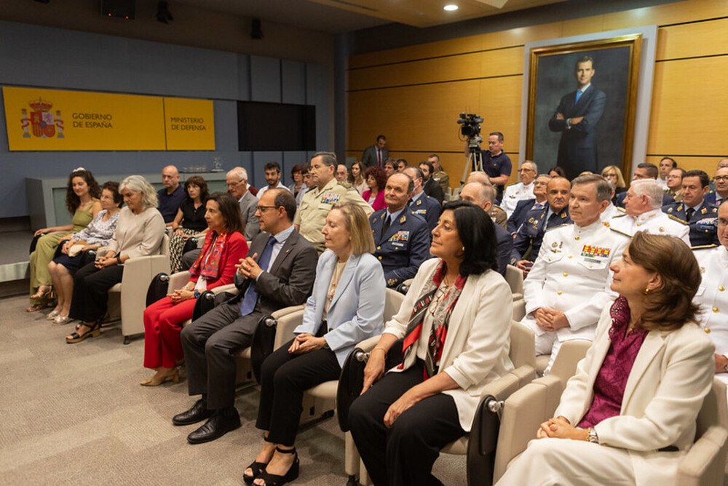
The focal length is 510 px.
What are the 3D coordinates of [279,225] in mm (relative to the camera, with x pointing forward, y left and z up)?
(3008, 496, 100)

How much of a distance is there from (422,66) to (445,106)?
3.04 ft

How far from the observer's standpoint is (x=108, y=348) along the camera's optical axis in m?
4.00

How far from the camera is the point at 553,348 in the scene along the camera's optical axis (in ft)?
8.08

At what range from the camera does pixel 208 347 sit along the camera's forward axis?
274cm

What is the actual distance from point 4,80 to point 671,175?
27.6 feet

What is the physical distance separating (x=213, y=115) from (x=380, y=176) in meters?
4.51

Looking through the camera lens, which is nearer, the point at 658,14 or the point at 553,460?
the point at 553,460

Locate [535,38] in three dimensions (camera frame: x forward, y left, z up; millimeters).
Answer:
(7785, -2595, 3091)

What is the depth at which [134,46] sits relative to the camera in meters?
7.96

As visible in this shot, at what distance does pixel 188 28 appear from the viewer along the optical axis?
888 cm

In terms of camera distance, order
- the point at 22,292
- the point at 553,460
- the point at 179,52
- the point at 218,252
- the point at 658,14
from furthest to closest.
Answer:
1. the point at 179,52
2. the point at 658,14
3. the point at 22,292
4. the point at 218,252
5. the point at 553,460

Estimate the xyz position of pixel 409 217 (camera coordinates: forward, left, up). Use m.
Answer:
(3.53, -0.31, 0.18)

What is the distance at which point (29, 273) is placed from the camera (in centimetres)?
525

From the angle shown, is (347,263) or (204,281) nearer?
(347,263)

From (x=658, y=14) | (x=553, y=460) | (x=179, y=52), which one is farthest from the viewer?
(x=179, y=52)

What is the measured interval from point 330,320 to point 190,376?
1002mm

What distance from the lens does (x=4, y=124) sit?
6.86 meters

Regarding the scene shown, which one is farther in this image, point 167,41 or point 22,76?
point 167,41

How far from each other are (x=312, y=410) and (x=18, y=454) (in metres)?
1.50

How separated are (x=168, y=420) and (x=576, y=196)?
2.55 metres

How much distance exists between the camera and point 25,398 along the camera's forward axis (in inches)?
126

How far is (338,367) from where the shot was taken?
7.94 feet
